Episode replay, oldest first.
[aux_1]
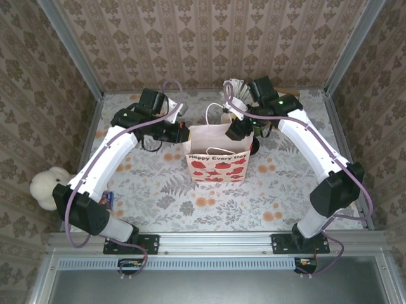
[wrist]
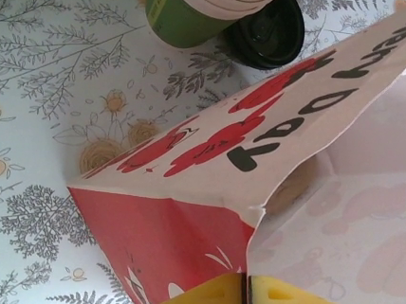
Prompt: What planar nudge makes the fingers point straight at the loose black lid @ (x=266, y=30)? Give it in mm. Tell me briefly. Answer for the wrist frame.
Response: 25mm to the right and 24mm up, roughly.

